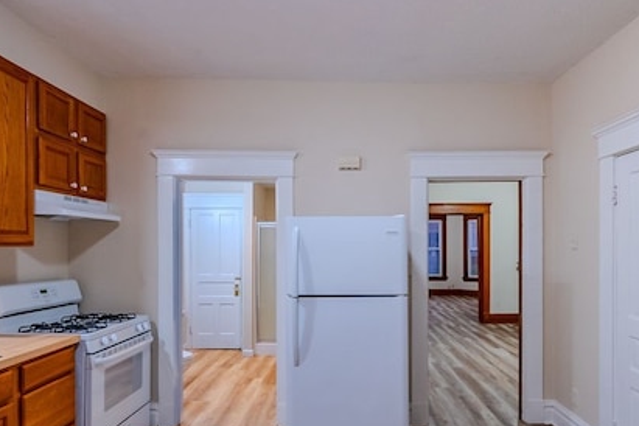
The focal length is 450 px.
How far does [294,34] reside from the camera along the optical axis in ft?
9.53

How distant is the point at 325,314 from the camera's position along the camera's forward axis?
2686mm

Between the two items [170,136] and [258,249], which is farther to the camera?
[258,249]

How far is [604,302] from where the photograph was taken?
106 inches

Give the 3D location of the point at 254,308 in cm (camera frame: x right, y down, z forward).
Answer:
(-83, 125, 585)

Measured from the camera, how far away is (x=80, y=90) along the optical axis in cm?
346

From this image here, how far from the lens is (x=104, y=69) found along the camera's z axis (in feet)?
11.7

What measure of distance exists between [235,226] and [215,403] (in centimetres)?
259

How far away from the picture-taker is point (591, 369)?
2853 mm

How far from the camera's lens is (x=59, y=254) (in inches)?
139

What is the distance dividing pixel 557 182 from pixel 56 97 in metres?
3.57

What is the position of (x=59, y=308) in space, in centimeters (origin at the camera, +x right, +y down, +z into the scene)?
(-182, 69, 329)

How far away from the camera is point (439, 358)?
218 inches

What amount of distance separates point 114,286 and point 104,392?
975mm

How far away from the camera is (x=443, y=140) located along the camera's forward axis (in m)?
3.60

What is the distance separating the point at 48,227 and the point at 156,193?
761 millimetres

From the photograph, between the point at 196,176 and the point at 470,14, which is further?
the point at 196,176

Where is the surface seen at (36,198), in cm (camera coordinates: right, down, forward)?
(-165, -7, 282)

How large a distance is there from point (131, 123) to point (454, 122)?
253 cm

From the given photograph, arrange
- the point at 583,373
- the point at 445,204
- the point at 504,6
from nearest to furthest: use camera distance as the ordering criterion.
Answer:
the point at 504,6 < the point at 583,373 < the point at 445,204

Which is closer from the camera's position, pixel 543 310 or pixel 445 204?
pixel 543 310

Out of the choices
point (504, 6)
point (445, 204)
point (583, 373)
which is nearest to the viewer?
point (504, 6)

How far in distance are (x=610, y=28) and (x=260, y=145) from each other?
8.09ft
